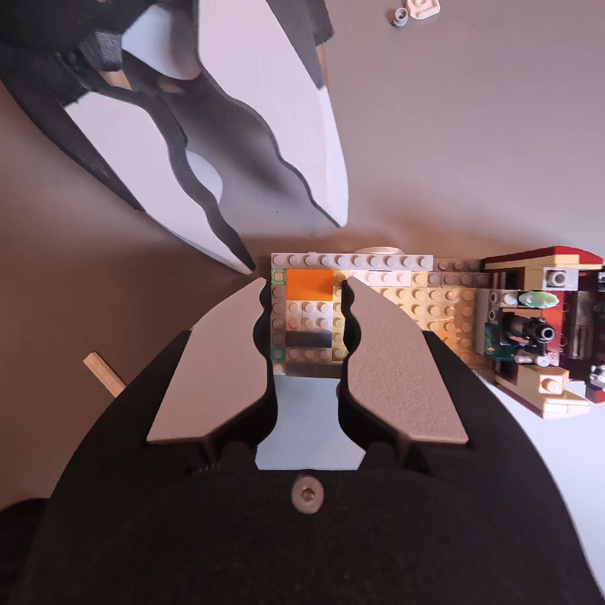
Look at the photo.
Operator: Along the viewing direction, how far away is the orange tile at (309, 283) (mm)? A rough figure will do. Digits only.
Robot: 141
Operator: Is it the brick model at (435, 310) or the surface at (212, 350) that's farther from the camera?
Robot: brick model at (435, 310)
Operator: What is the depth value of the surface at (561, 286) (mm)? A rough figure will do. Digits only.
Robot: 103
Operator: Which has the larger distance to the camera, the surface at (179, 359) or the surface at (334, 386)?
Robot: surface at (334, 386)
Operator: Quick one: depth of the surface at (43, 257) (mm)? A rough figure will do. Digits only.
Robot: 184
